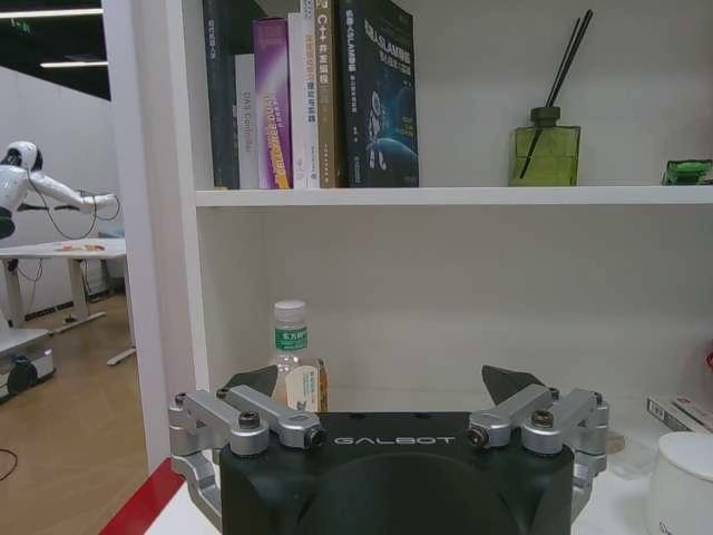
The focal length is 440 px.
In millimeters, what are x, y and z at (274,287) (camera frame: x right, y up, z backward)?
(-148, -24, -766)

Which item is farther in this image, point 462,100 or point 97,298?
point 97,298

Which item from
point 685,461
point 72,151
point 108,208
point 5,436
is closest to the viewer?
point 685,461

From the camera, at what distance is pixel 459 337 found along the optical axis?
29.28 inches

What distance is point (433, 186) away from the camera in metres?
0.70

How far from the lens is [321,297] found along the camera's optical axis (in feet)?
2.50

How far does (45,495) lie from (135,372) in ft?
3.15

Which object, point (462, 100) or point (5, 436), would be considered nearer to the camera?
point (462, 100)

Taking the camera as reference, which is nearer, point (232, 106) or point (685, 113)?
point (232, 106)

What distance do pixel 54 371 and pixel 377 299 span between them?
115.59 inches

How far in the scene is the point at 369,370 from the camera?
0.77 metres

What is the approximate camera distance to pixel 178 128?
18.49 inches

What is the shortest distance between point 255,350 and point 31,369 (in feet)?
8.51

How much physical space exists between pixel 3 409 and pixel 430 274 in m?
2.69

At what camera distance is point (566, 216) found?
68.9cm

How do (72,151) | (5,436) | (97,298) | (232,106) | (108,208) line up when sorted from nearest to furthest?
1. (232,106)
2. (5,436)
3. (108,208)
4. (72,151)
5. (97,298)

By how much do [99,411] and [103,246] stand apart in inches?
57.54

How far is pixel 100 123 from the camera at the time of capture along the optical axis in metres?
4.85

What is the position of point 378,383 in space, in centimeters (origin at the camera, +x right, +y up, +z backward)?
(3.3, -19.5, -77.5)

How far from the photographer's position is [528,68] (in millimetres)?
656

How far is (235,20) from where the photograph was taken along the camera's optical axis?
548 millimetres

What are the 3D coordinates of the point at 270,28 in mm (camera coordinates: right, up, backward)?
(-106, 292, -518)

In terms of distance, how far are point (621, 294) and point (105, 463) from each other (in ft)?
6.70
